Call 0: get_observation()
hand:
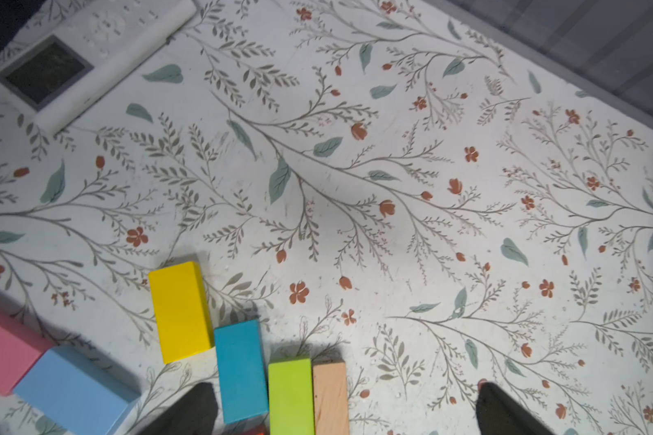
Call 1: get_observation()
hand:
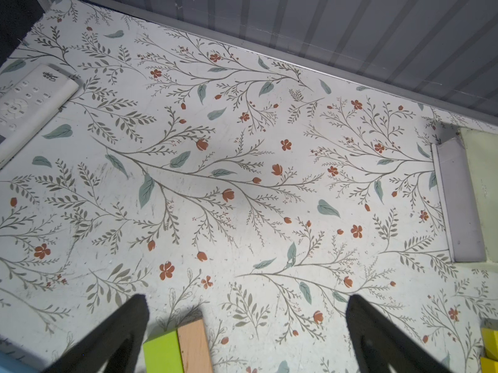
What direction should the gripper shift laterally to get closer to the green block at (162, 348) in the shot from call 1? Left
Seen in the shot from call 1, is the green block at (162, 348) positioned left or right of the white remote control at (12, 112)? Right
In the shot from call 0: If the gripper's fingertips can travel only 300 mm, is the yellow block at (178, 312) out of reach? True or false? False
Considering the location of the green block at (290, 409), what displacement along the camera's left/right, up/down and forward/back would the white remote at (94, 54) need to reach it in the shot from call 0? 156 mm to the right, 245 mm down, 18 mm back
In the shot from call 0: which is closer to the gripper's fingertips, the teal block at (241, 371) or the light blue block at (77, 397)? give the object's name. The teal block
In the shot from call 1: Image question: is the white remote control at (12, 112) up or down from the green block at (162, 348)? Up
